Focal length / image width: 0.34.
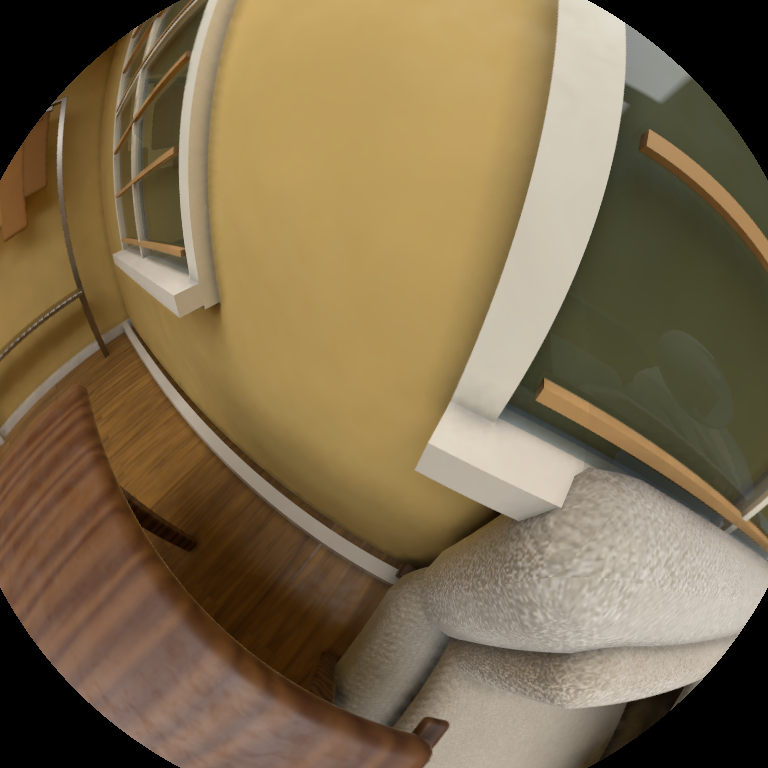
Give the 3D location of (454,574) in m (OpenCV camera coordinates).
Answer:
(0.100, 0.270, 0.294)

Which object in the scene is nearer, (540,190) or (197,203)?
(540,190)

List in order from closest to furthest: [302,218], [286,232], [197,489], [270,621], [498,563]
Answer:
[498,563]
[302,218]
[286,232]
[270,621]
[197,489]

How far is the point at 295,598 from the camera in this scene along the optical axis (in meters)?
0.692

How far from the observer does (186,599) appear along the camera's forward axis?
16.2 cm

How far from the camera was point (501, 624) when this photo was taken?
6.57 inches

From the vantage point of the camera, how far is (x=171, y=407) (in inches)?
46.66

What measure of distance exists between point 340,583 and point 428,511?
60.3cm

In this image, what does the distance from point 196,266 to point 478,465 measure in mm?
553

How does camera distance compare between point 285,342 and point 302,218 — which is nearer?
point 302,218

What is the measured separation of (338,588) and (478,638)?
0.729m

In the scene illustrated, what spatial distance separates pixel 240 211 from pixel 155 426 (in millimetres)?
1411

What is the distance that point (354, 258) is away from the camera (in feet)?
0.870

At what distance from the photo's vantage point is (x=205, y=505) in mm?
869

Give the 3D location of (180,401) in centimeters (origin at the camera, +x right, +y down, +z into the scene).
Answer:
(-112.1, 9.6, 113.9)

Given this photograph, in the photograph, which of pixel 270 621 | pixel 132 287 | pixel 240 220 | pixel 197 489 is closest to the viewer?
pixel 240 220

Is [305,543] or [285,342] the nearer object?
[285,342]

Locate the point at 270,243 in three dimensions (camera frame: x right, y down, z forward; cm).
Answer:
(-16.1, -19.9, 31.0)

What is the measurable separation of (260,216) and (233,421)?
823 millimetres

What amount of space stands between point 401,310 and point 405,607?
661 mm

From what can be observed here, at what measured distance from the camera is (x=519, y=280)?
16.2 centimetres

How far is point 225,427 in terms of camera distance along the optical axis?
41.19 inches

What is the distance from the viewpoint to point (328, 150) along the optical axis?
0.643 feet
